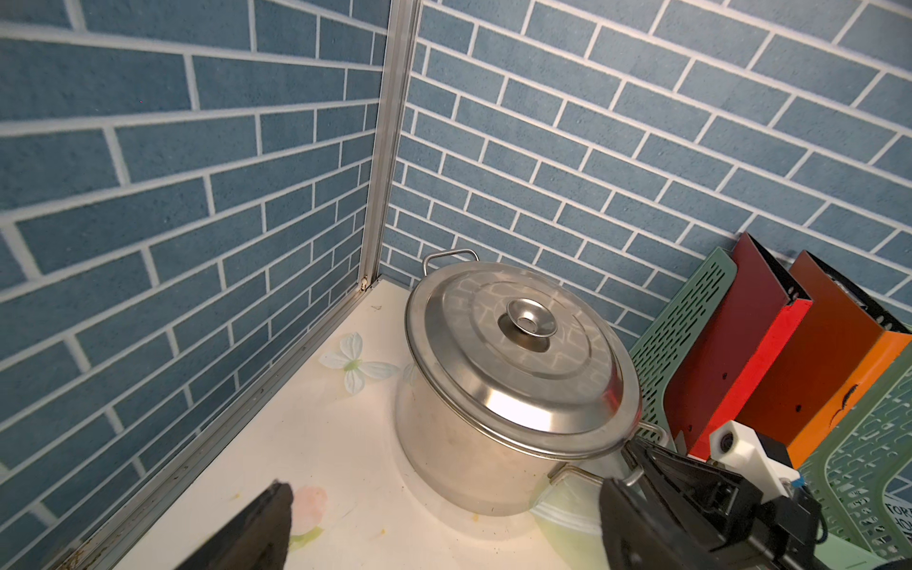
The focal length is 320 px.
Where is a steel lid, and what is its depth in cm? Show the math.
Location: (520, 357)
Endpoints: (414, 290), (633, 431)
Span in the image = √((633 − 414)² + (431 − 290)²) = 260 px
Physical span ≈ 26.4 cm
Depth = focal length × physical span ÷ span in the image = 320 × 26.4 ÷ 260 = 32.5 cm
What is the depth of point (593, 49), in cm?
42.2
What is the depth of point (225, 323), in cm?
37.1
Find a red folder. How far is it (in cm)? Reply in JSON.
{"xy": [761, 311], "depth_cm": 33.7}
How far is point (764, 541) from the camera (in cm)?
19.8
